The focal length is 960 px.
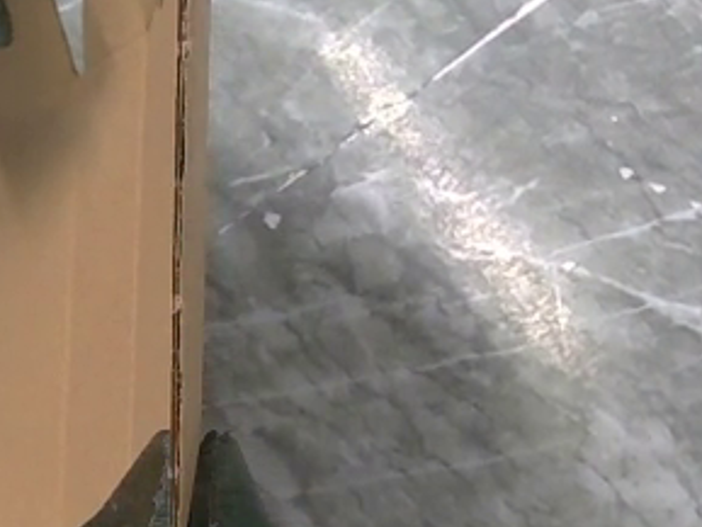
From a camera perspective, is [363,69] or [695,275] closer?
[695,275]

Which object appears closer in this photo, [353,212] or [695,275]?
[695,275]

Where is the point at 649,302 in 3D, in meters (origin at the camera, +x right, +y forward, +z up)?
(0.093, 0.316, -0.013)

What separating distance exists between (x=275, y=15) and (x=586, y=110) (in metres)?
0.123

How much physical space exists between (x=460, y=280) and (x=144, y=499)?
0.234 metres

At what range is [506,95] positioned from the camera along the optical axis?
34.6cm

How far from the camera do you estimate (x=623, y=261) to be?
322 millimetres

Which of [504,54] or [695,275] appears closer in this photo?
[695,275]

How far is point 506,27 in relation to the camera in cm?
35.2

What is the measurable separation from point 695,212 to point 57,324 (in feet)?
0.666

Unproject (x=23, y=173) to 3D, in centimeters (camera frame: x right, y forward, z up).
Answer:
(-9.3, 26.3, 2.6)

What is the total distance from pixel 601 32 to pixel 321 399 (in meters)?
0.157

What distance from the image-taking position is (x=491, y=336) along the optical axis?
1.066 ft

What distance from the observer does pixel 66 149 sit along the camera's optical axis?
24.6 cm

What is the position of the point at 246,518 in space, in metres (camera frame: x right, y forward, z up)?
(-0.012, 0.103, -0.028)

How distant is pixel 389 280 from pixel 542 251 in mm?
52

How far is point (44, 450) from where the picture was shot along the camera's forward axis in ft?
0.786

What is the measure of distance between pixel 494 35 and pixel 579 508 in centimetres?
16.5

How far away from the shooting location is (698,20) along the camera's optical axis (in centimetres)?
33.6

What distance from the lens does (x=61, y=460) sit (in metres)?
0.233

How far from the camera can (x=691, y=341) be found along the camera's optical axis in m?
0.311
